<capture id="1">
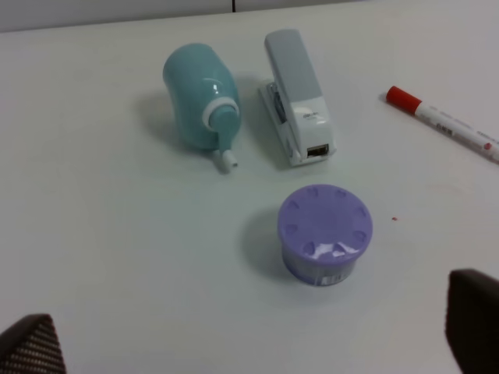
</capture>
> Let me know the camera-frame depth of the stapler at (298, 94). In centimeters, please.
About 44.2 cm.
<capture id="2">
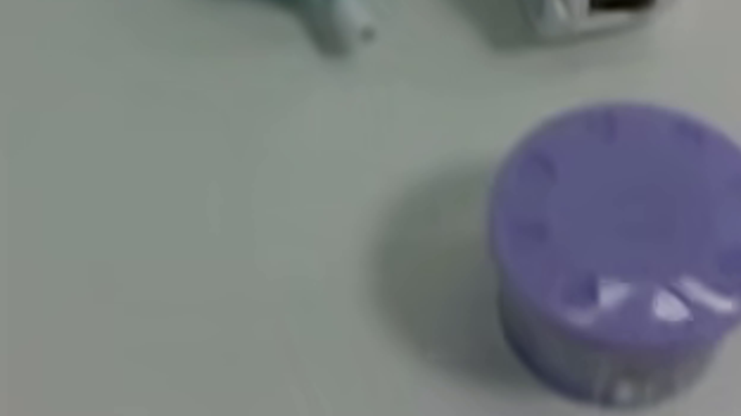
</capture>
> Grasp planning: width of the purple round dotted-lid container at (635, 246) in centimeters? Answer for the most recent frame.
The purple round dotted-lid container at (635, 246): about 7.2 cm.
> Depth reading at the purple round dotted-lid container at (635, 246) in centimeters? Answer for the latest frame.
Looks like 36.9 cm.
